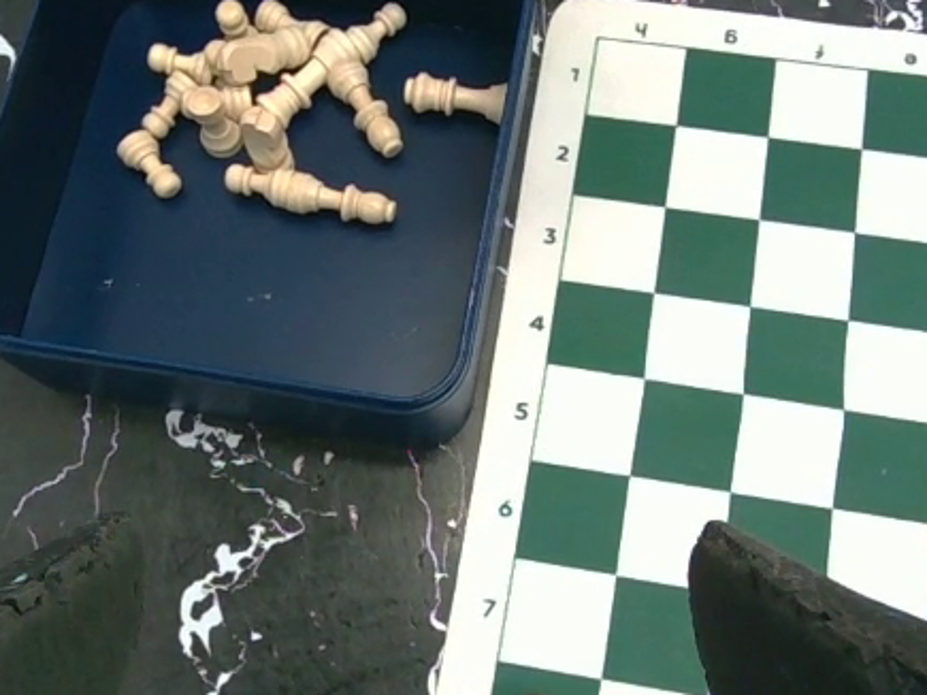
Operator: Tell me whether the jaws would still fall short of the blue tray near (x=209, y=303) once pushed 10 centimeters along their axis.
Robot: Yes.
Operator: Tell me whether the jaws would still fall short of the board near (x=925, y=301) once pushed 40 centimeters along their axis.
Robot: No.
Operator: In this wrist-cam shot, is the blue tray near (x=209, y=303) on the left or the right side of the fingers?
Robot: Left.
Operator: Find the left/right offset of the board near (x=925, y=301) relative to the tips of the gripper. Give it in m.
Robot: Right by 0.192 meters.
